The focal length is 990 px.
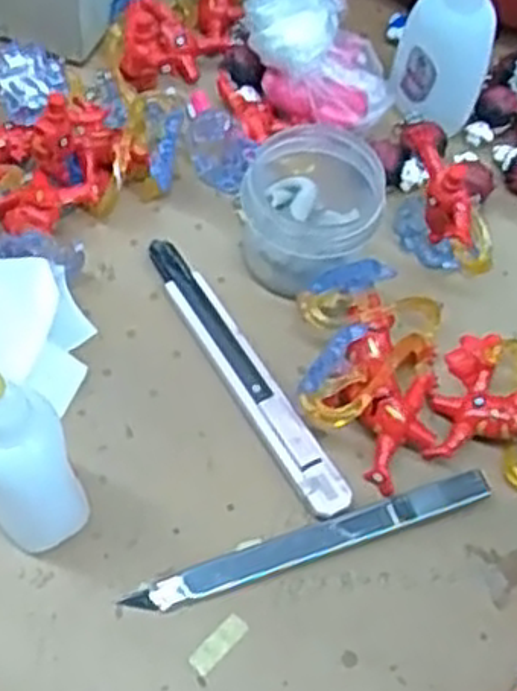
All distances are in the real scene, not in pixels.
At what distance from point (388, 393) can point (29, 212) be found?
0.511 ft

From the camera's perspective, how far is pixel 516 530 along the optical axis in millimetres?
361

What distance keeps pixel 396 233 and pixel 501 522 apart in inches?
5.21

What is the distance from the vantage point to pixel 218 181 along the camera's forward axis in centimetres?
42.7

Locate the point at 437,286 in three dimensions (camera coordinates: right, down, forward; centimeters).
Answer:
(7.4, -2.4, 41.8)

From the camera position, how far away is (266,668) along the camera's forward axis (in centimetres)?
32.2

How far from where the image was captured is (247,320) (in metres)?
0.396

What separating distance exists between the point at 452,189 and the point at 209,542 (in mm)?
165

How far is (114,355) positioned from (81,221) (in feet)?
0.217

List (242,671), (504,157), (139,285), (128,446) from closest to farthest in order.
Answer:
(242,671)
(128,446)
(139,285)
(504,157)

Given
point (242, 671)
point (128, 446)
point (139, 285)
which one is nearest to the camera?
point (242, 671)

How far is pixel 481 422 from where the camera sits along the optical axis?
1.212ft

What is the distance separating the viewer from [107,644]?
0.321m

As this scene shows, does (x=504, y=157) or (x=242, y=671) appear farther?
(x=504, y=157)

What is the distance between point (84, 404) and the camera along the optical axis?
0.367 meters

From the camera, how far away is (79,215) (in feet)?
1.347

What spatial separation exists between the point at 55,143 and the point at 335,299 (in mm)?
126

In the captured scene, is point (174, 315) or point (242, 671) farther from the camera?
point (174, 315)

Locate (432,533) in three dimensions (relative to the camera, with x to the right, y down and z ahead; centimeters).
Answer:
(6.2, 6.7, 35.7)

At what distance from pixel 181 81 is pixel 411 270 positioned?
0.134 m

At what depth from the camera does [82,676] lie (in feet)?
1.033

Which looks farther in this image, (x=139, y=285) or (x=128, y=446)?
(x=139, y=285)

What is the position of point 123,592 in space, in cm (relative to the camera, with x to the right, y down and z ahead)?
(-4.5, 8.4, 33.0)
